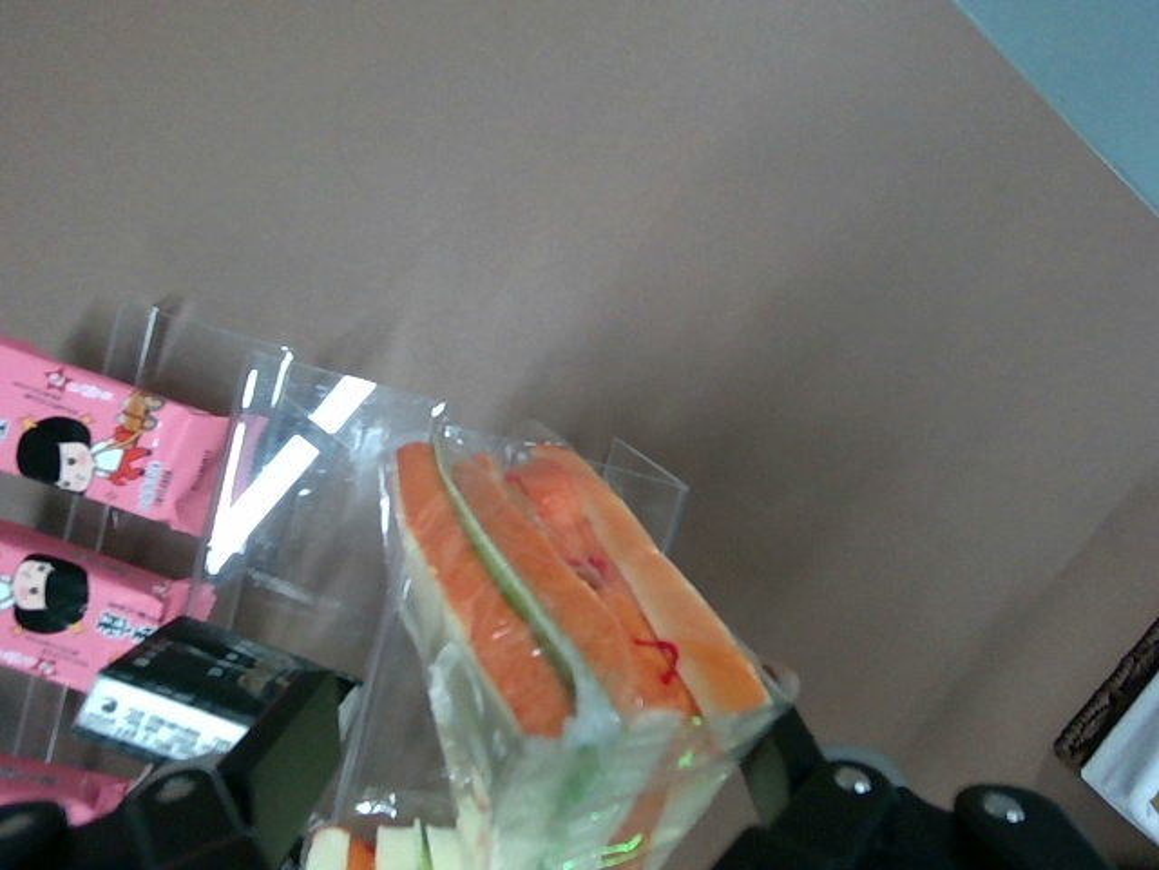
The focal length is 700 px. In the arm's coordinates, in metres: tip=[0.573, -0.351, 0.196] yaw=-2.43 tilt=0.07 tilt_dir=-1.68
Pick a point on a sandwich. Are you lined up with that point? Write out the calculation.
Sandwich: pixel (571, 635)
Where the gripper would land: (543, 675)
Offset right in the picture: about 0.005 m
Offset up in the picture: about 0.022 m
Picture right, in the arm's axes = (cos(yaw), sin(yaw)) = (cos(-2.43), sin(-2.43)) = (-0.757, -0.653)
Picture up, in the arm's axes = (-sin(yaw), cos(yaw)) = (0.653, -0.757)
Move = offset right * picture right + offset up * picture up = 0.005 * (-0.757, -0.653) + 0.022 * (0.653, -0.757) = (0.011, -0.020) m
Goal = tip + move = (0.573, -0.351) + (0.011, -0.020) = (0.584, -0.371) m
Length of the move = sqrt(0.011^2 + (-0.020)^2) = 0.023 m
Lined up (within 0.02 m)? 0.023 >= 0.02, so no
